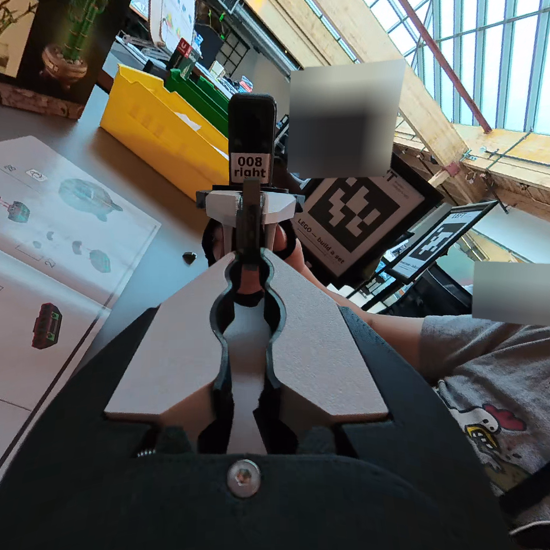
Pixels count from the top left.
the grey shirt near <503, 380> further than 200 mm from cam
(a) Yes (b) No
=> a
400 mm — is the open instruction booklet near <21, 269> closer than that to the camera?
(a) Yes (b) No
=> a
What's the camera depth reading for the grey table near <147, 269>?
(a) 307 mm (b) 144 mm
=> a
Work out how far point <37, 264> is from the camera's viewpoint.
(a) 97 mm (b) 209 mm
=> b
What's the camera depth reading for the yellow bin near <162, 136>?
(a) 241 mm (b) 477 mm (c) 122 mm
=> b
